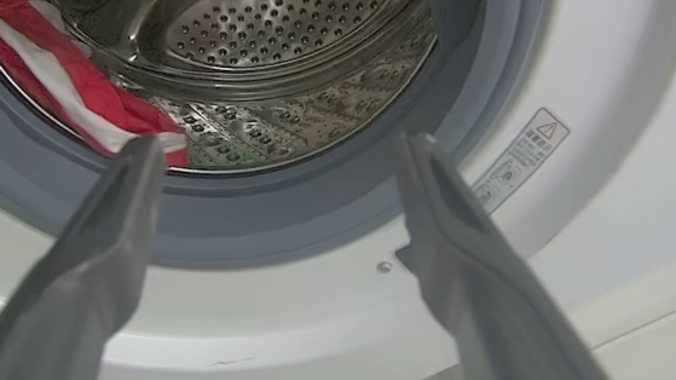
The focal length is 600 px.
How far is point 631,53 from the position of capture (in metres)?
0.320

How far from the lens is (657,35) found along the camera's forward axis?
30.9cm

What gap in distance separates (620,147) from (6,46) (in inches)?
15.43

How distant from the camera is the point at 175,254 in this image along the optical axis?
0.385m

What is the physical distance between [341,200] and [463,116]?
0.093 m

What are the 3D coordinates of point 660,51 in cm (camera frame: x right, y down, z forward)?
(16.6, -7.2, 31.2)

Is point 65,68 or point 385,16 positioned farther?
point 385,16

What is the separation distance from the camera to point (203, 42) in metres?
0.701

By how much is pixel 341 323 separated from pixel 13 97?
274mm

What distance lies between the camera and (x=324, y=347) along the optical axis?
43.4 centimetres

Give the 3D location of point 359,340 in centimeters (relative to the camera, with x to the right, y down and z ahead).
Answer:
(1.4, 10.3, 43.1)

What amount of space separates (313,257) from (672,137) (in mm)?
223

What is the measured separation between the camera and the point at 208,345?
0.436 metres

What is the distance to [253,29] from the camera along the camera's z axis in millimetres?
699

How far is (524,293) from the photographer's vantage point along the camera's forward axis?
77 mm

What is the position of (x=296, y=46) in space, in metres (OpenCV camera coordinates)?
(-0.052, -0.177, 0.724)

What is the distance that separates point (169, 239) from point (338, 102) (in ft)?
1.160

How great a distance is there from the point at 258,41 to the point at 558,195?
17.57 inches

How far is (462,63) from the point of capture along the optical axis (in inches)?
13.28
